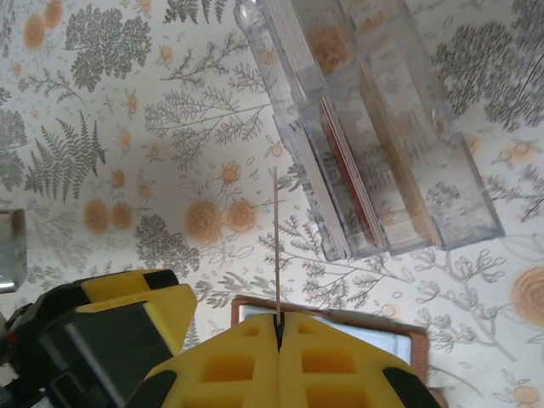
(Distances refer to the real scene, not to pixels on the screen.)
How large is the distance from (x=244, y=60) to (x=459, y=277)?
23.3 centimetres

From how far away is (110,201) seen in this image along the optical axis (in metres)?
0.357

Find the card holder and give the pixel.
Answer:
(340, 327)

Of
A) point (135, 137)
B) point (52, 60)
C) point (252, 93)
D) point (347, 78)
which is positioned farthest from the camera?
point (52, 60)

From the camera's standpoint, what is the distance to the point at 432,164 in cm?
22.3

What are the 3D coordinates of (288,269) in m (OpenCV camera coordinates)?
(0.012, 0.054, 0.274)

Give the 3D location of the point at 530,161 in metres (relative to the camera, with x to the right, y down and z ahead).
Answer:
(0.157, -0.026, 0.200)

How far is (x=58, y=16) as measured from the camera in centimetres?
37.3

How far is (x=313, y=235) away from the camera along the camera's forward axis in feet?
0.863

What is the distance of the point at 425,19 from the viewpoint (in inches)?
8.63

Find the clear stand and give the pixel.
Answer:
[374,127]

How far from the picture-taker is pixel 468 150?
214 millimetres

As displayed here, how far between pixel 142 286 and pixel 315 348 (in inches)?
7.90

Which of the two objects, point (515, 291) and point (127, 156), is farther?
point (127, 156)

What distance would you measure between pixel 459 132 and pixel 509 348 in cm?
14.4

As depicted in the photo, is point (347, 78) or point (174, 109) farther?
point (174, 109)

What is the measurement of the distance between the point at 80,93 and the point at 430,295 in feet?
1.309

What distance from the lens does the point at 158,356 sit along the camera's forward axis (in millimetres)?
173

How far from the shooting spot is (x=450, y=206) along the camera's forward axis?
0.723 ft
